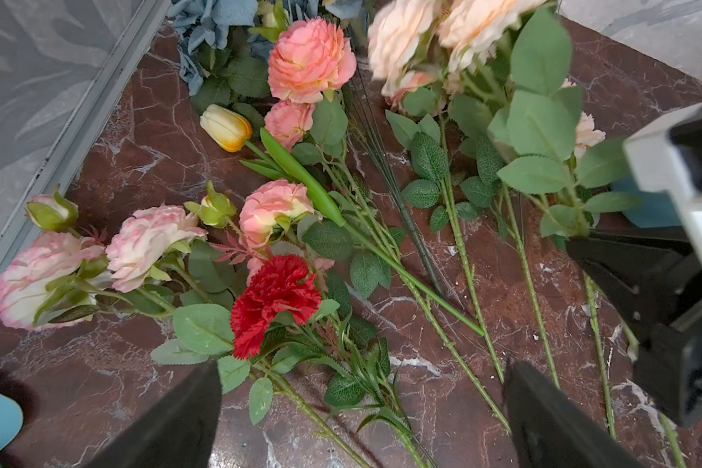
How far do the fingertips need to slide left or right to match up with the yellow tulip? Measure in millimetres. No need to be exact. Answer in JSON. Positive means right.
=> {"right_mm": -121}
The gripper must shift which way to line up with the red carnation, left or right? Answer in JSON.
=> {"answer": "left"}
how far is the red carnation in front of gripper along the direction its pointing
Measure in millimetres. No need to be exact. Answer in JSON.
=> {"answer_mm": 94}
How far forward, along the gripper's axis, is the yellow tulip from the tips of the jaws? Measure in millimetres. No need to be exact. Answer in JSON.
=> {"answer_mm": 220}
